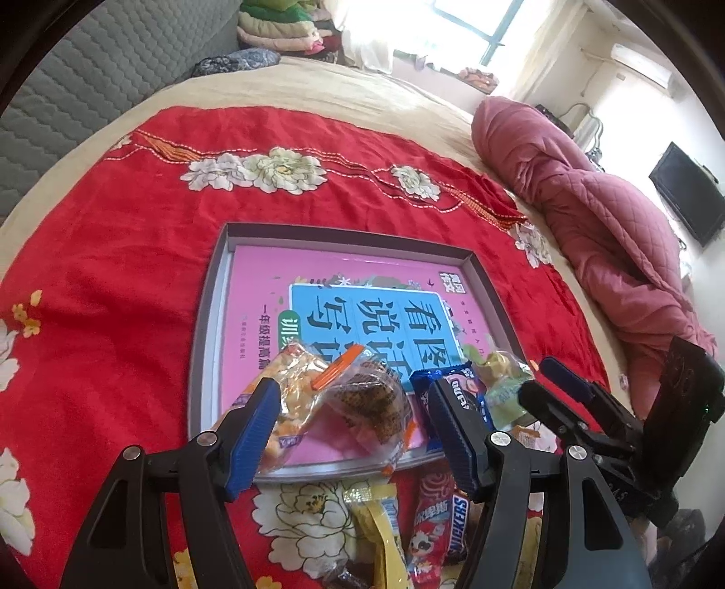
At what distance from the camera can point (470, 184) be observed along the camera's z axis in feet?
1.560

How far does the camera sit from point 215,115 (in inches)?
15.45

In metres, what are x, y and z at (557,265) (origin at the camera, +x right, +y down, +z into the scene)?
(0.455, -0.102, 0.510)

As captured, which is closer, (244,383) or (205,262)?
(244,383)

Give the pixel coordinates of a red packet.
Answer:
(431, 526)

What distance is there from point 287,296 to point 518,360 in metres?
0.236

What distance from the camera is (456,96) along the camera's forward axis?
6.735ft

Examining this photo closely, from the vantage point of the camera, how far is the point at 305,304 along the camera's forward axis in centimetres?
25.2

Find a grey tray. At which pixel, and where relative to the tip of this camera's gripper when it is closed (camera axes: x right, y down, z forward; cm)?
(206,317), offset (-11.7, -2.9, 6.5)

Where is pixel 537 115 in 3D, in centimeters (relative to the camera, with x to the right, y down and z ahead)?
(50.3, -54.5, 51.3)

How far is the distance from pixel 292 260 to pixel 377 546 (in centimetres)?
26.2

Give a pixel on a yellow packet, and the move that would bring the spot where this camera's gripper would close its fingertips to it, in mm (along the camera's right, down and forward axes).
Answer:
(381, 535), offset (16, 110, 7)

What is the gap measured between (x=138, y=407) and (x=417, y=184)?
1.623 feet

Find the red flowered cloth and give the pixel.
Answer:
(113, 281)

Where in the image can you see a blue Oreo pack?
(467, 385)

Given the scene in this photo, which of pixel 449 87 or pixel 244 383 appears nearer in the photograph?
pixel 244 383

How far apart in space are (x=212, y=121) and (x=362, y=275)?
16.82 inches

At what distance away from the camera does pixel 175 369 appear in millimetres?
179

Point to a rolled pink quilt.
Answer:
[603, 227]

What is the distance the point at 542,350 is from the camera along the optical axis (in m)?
0.329

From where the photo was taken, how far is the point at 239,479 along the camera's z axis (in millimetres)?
67

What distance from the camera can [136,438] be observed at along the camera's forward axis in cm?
13.6

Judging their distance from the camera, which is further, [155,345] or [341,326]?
[341,326]
